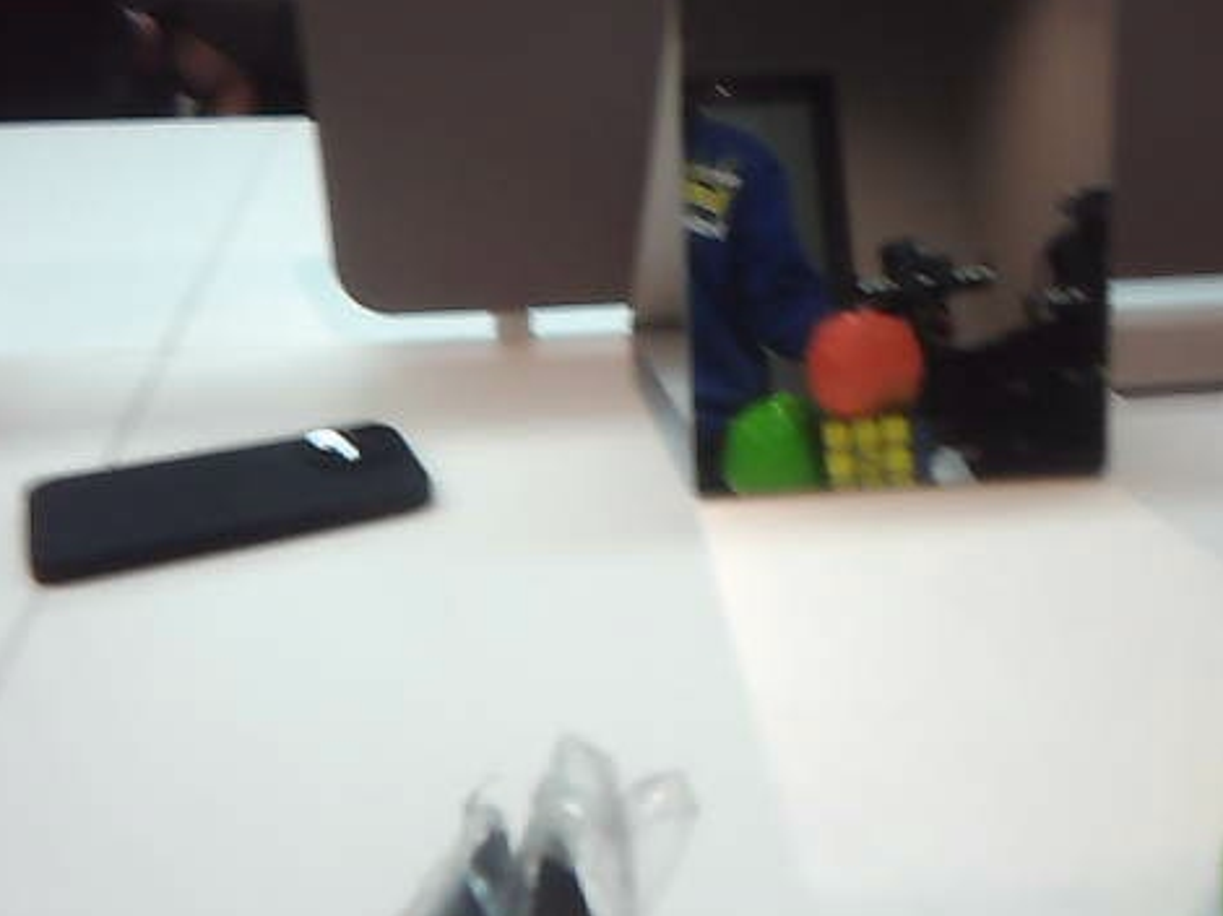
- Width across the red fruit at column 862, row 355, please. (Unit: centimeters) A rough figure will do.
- About 5 cm
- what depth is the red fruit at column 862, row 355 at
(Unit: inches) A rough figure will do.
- About 21 in
